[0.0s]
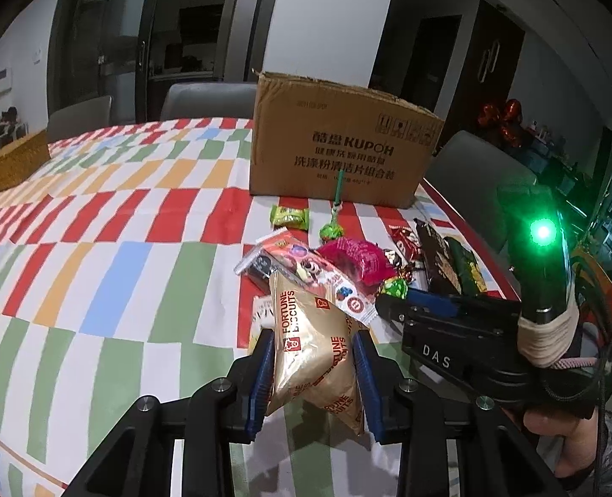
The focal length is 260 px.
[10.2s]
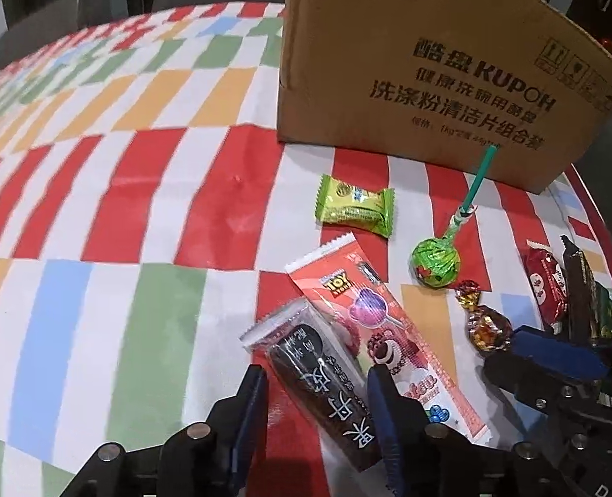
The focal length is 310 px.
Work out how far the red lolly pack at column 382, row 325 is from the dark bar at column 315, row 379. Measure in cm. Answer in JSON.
{"estimate_cm": 3.9}

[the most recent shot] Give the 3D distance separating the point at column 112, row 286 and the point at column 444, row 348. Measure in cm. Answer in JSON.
{"estimate_cm": 17.0}

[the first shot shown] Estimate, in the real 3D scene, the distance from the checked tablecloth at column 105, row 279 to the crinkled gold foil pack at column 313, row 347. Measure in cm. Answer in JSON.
{"estimate_cm": 20.6}

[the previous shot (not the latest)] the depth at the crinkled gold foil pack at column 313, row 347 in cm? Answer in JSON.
{"estimate_cm": 9.4}

